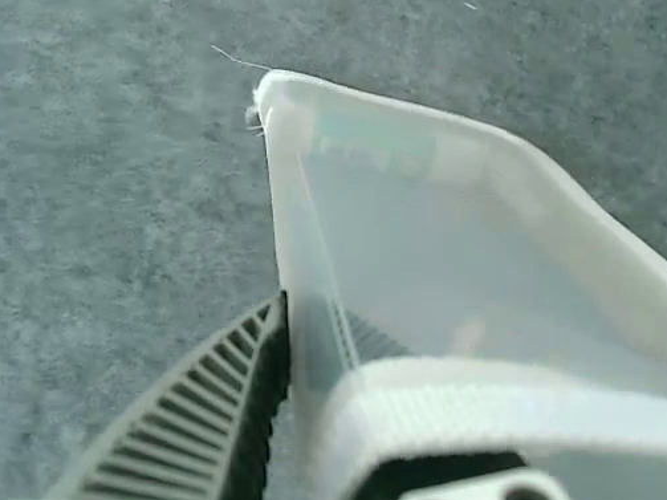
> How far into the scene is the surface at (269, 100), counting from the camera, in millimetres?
About 265 mm
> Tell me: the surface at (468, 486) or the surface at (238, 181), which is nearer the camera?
The surface at (468, 486)
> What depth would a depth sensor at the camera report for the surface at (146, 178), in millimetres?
About 264 mm
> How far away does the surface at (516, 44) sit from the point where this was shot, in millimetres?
About 289 mm
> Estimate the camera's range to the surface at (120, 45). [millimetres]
About 264 mm
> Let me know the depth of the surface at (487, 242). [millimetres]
About 273 mm
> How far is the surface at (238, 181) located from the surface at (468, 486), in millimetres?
About 211 mm
